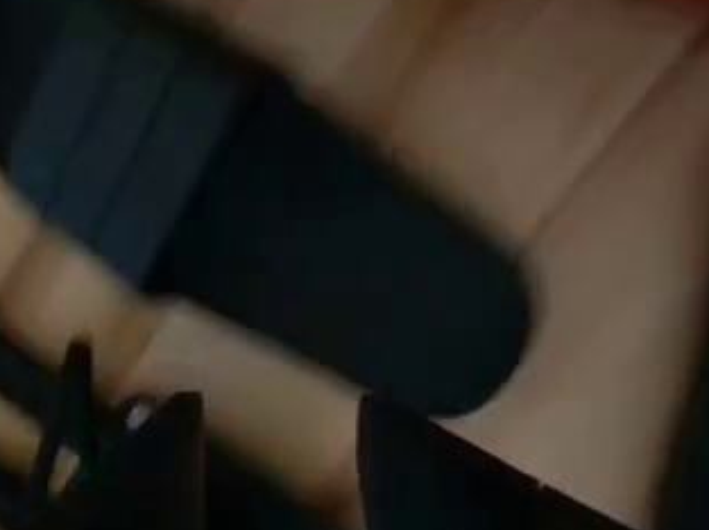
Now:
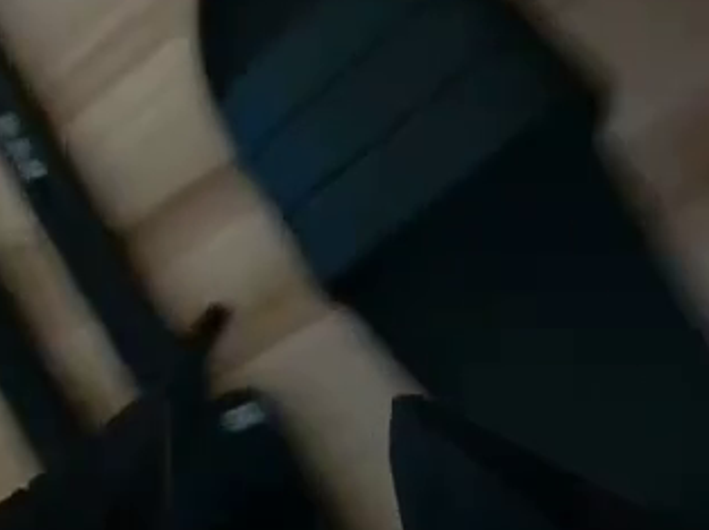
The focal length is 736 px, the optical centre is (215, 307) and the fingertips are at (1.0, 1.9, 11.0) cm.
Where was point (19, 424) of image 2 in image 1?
out of view
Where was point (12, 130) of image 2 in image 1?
out of view
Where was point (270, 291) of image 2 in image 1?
[116, 311]
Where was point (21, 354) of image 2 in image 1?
out of view
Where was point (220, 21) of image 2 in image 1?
out of view
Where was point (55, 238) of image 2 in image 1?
out of view
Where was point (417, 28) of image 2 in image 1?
[124, 68]
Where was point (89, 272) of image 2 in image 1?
out of view
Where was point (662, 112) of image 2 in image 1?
[346, 53]
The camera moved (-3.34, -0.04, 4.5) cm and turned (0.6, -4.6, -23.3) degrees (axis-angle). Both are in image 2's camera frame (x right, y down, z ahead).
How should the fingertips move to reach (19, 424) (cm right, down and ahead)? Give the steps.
Match in image 1: out of view, so can't triangulate
Depth by eye ~ 28.9 cm
Right of the camera = (x - centre x) * depth / focal length = (19 - 215) * 28.9 / 736 = -7.7 cm
Down from the camera = (y - centre y) * depth / focal length = (424 - 307) * 28.9 / 736 = 4.6 cm
From the fingertips = (right, down, depth) - fingertips = (-7.7, 4.6, 28.9) - (1.0, 1.9, 11.0) = (-8.7, 2.7, 17.9) cm
If I closed now, would that point be between the fingertips? no
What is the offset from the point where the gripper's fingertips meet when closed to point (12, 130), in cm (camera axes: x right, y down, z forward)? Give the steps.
Match in image 1: out of view, so can't triangulate
Depth by eye ~ 27.6 cm
Right of the camera = (x - centre x) * depth / focal length = (12 - 215) * 27.6 / 736 = -7.6 cm
Down from the camera = (y - centre y) * depth / focal length = (130 - 307) * 27.6 / 736 = -6.6 cm
From the fingertips = (right, down, depth) - fingertips = (-7.6, -6.6, 27.6) - (1.0, 1.9, 11.0) = (-8.6, -8.5, 16.6) cm
If I closed now, would that point be between the fingertips? no
